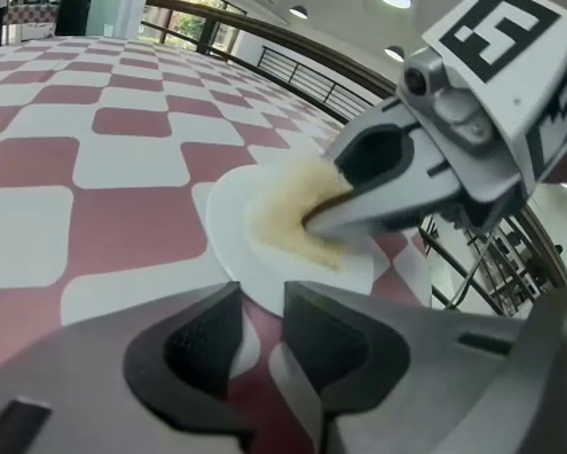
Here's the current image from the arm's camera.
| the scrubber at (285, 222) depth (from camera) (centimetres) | 14 |
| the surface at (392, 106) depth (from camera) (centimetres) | 12 |
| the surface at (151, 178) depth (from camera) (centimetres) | 13 |
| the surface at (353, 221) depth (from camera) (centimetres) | 12 |
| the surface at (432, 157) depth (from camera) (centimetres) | 10 |
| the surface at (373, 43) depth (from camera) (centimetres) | 289 |
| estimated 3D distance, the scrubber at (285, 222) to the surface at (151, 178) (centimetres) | 11 |
